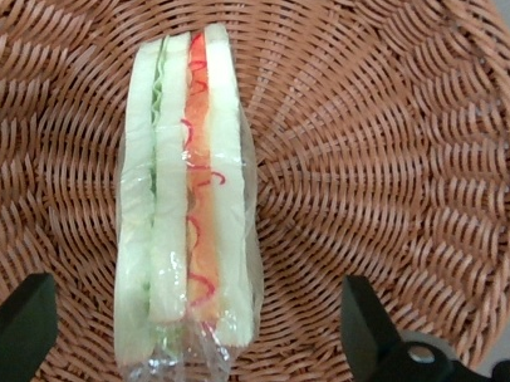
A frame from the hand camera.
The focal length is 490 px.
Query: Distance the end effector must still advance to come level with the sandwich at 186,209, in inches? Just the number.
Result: 0.7
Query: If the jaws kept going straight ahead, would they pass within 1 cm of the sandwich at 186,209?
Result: no
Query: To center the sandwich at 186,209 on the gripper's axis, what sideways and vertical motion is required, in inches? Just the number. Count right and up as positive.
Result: -0.3, 0.8
